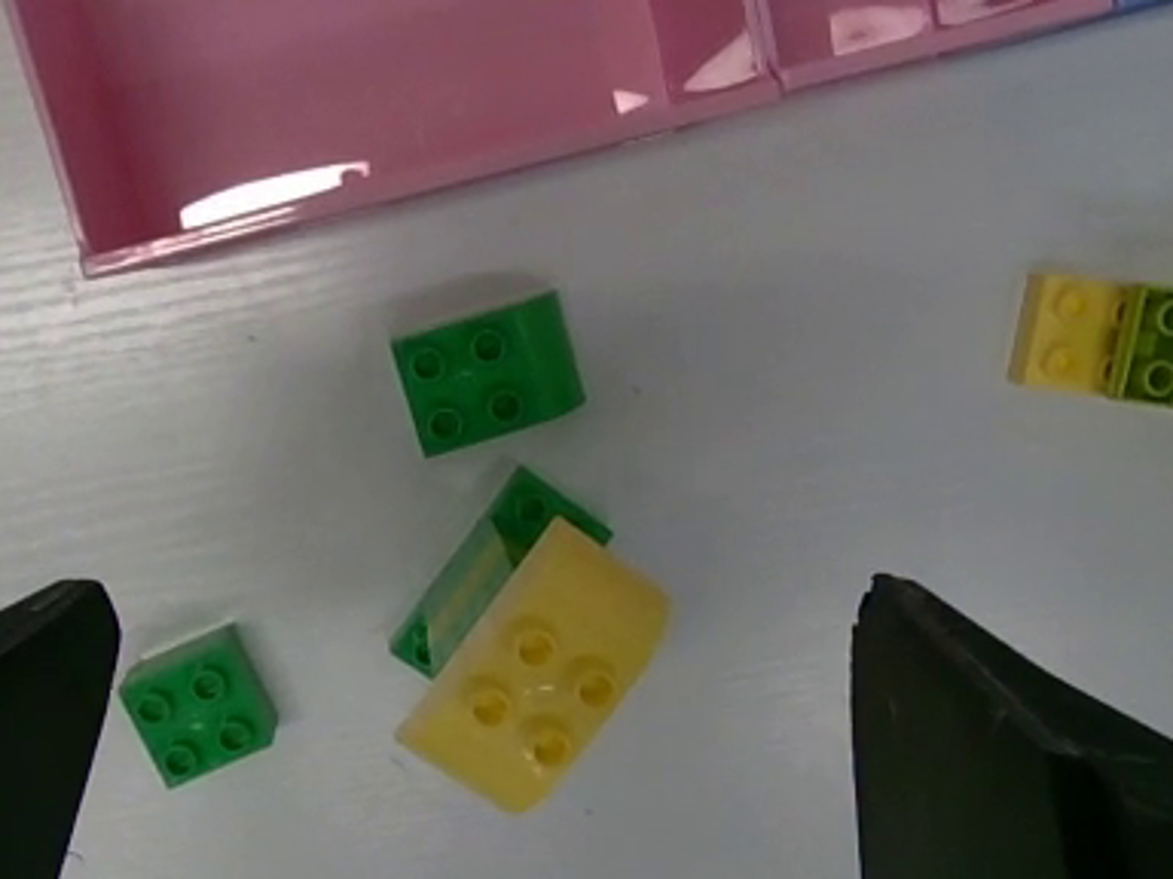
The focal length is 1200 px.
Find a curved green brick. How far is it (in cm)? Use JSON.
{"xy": [487, 376], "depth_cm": 31.0}
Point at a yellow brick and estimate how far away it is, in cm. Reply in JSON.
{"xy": [569, 636], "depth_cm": 25.6}
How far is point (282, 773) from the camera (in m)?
0.34
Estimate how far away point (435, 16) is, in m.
0.31
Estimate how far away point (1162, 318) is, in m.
0.31
